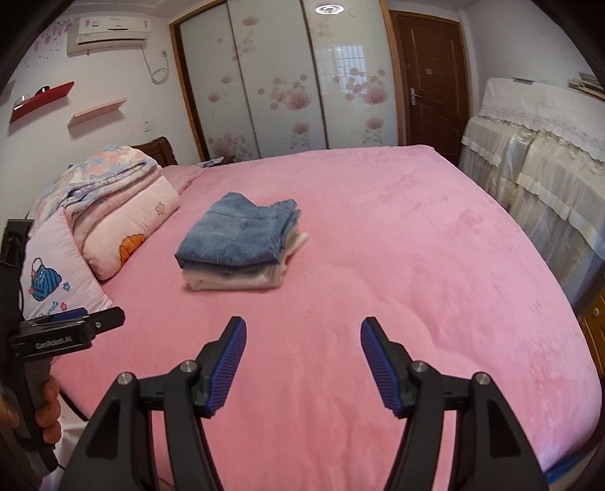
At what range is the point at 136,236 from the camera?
802mm

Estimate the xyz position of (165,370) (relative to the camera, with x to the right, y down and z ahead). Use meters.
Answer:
(-0.281, 0.224, 0.372)

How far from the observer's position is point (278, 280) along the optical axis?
1.684 ft

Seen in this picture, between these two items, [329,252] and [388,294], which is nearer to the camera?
[388,294]

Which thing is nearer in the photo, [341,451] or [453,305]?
[341,451]

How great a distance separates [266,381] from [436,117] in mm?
3058

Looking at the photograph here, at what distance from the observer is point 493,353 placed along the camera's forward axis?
11.22 inches

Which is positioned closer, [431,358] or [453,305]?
[431,358]

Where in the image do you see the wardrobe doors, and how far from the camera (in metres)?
(280, 76), 1.635 metres

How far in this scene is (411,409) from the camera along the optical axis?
61 millimetres

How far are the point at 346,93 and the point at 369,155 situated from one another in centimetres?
96.5

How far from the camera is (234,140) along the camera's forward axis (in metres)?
2.144

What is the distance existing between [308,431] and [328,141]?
2233 millimetres

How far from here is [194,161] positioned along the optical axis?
2167 mm

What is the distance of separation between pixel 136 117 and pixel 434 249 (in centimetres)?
221.4

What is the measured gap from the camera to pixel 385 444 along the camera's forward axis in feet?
0.763

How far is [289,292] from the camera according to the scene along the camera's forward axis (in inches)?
19.61

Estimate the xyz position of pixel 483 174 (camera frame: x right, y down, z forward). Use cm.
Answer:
(132.2, -63.4, 124.4)
